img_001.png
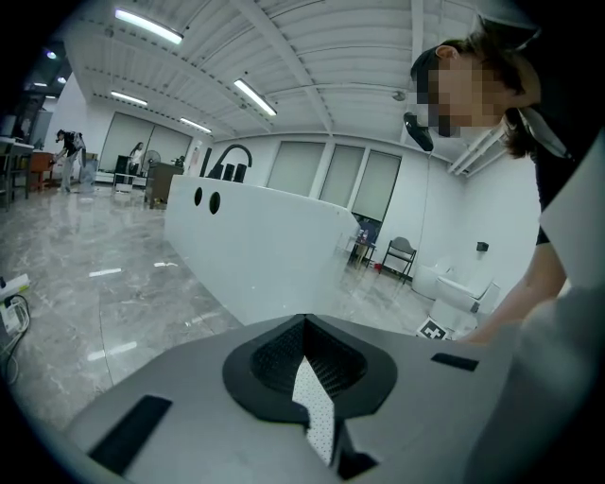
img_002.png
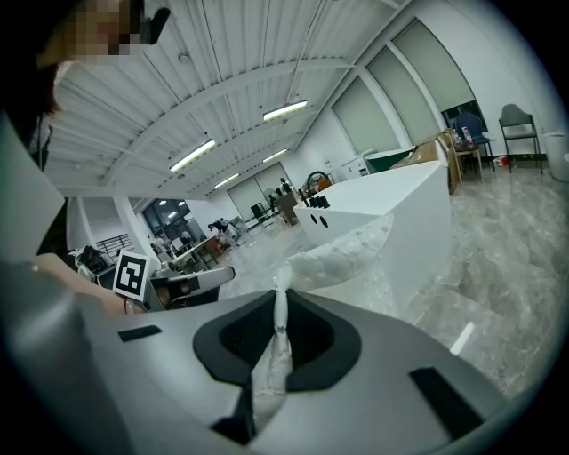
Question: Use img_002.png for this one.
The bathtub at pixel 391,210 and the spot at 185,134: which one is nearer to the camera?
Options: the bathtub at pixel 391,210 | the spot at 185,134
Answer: the bathtub at pixel 391,210

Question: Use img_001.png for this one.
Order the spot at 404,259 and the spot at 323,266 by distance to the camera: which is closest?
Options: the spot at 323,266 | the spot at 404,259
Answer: the spot at 323,266

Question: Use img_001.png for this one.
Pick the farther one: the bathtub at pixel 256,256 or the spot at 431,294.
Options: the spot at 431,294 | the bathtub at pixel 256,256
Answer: the spot at 431,294

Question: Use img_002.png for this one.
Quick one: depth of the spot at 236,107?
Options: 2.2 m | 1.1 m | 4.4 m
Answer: 2.2 m

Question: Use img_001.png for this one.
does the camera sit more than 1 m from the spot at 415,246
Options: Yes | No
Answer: Yes

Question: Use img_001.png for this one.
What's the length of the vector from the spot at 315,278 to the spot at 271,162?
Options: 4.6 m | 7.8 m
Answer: 4.6 m

